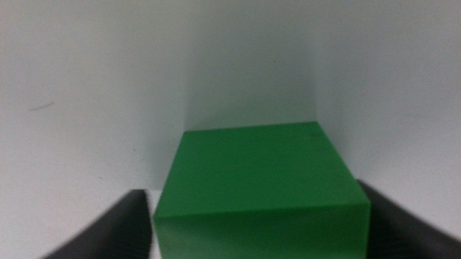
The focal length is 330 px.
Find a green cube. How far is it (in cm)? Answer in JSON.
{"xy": [259, 180], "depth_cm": 8.7}
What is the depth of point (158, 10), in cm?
10.7
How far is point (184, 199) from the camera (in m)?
0.08
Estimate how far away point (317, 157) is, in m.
0.10
